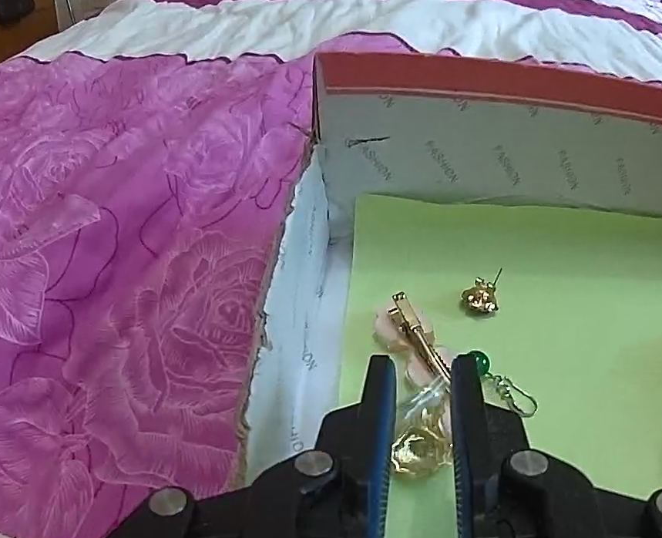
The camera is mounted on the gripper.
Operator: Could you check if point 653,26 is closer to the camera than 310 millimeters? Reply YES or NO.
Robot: NO
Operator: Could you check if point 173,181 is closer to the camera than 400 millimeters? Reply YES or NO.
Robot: YES
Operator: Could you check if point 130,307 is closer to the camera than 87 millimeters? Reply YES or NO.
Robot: NO
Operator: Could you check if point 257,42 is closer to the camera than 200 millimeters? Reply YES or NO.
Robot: NO
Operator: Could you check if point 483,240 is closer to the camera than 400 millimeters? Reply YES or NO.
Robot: YES
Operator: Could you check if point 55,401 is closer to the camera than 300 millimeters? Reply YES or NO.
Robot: YES
